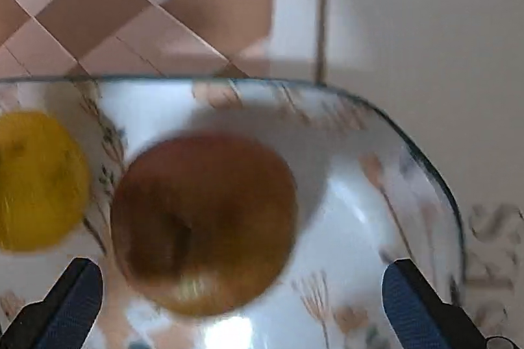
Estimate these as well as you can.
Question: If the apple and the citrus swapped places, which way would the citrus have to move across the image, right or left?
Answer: right

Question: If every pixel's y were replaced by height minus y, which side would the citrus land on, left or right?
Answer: left

